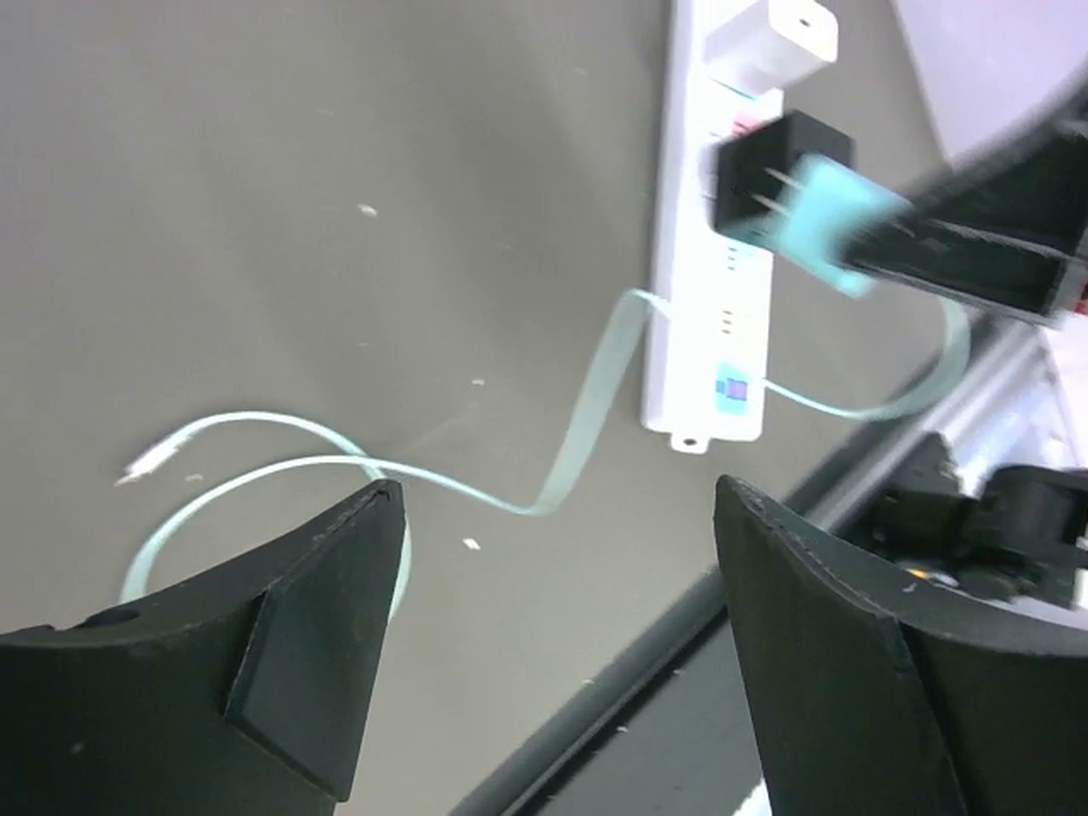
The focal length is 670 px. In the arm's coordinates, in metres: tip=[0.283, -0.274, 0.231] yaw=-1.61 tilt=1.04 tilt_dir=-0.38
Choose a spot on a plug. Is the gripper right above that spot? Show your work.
Plug: pixel (779, 41)
Where the gripper would land: (349, 477)
Offset right in the picture ≈ 0.215 m
Offset up in the picture ≈ 0.250 m
Picture right, in the arm's axes = (cos(yaw), sin(yaw)) = (cos(-1.61), sin(-1.61)) = (-0.039, -0.999)
Picture up, in the arm's axes = (-sin(yaw), cos(yaw)) = (0.999, -0.039)
Move = offset right × picture right + offset up × picture up = 0.215 × (-0.039, -0.999) + 0.250 × (0.999, -0.039) = (0.241, -0.225) m
Goal = tip + move = (0.283, -0.274) + (0.241, -0.225) = (0.524, -0.499) m
Length of the move = √(0.241² + (-0.225)²) = 0.330 m
Lined up (within 0.02 m)? 0.330 ≥ 0.02, so no
